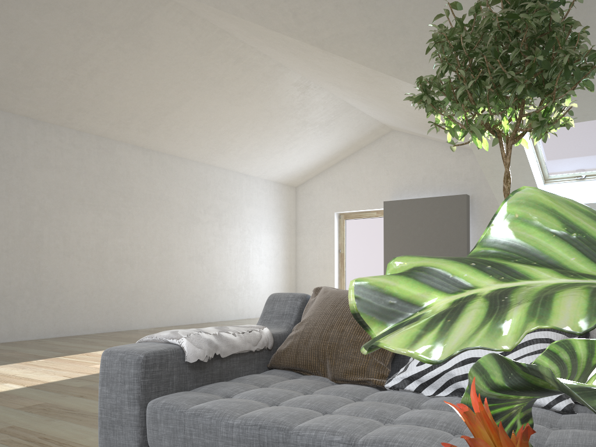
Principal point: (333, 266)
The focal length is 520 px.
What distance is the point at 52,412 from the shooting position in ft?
9.57

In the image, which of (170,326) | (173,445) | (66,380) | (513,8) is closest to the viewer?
(173,445)

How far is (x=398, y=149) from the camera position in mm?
10075

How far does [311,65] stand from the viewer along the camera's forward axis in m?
6.46

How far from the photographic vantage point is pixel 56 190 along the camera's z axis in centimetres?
673

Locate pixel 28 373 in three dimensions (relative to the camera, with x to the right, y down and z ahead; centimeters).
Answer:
(-243, 86, 411)

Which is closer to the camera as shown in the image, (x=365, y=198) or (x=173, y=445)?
(x=173, y=445)

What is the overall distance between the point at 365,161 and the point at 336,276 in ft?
7.97

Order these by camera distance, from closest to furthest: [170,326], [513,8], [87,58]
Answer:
1. [513,8]
2. [87,58]
3. [170,326]

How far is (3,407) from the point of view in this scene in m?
3.04

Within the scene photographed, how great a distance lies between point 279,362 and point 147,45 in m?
5.32

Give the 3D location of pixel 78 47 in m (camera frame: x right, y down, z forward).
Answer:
(-2.78, -2.39, 5.63)

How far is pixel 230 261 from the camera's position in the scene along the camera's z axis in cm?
952

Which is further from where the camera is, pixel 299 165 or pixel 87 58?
pixel 299 165

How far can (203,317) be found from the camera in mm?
8920

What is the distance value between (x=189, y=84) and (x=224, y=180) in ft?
8.97

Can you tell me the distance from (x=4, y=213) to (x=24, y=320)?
51.6 inches

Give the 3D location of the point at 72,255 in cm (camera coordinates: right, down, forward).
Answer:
(-349, -15, 690)

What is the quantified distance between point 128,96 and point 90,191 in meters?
1.44

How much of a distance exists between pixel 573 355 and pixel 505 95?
1935mm

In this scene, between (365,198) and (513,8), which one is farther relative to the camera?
(365,198)

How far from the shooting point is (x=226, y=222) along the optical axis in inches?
372

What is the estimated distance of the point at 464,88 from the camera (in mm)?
2050
